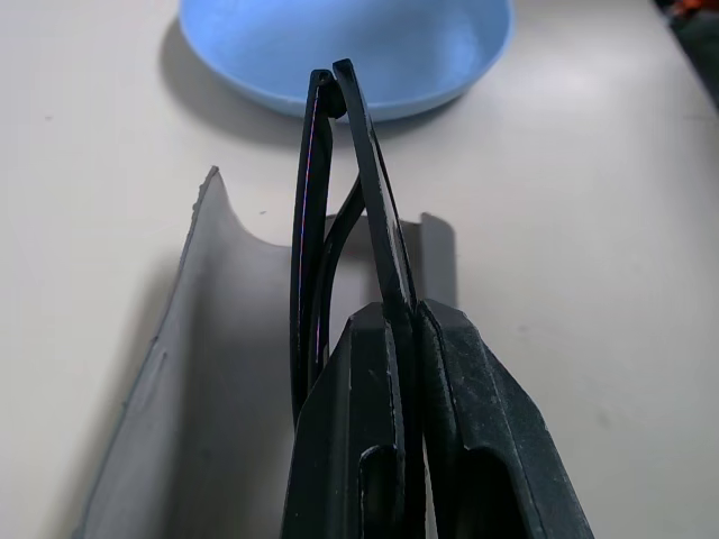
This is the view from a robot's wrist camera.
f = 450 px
**Find which of the point at (x=347, y=336) and the point at (x=476, y=92) lies farther from the camera. Reply in plain English.**
The point at (x=476, y=92), I'd say.

**Depth check: is the point at (x=290, y=108) in front of the point at (x=234, y=42) from the camera's point of view? True or false?**
true

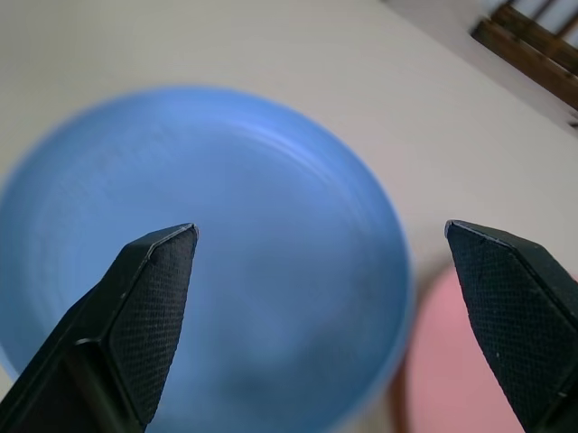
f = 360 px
**Find which of the point at (x=199, y=102) and the point at (x=229, y=411) lies farther from the camera. Reply in plain English.**
The point at (x=199, y=102), I'd say.

**Depth check: is the point at (x=153, y=160) in front of the point at (x=334, y=178) from the camera's point of view? True or false?**
true

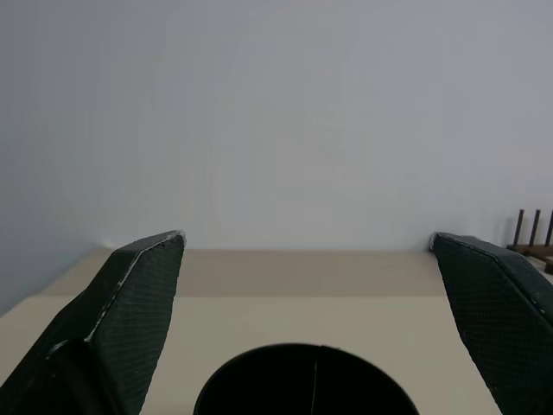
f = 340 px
**Find which of the point at (x=314, y=387) and the point at (x=524, y=337) lies farther from the camera. Reply in plain English.**
The point at (x=314, y=387), I'd say.

**Depth check: is the point at (x=223, y=368) in front of the point at (x=423, y=235) from the camera's point of view? True or false?**
true

